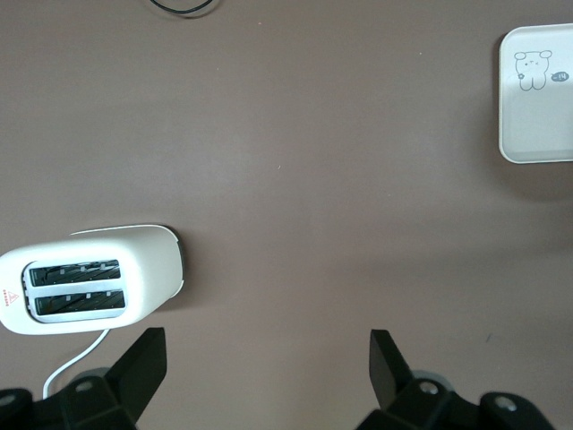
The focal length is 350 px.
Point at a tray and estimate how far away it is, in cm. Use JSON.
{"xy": [537, 99], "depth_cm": 57.5}
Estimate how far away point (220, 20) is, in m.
0.589
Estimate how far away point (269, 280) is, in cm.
62.2
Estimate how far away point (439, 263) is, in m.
0.609
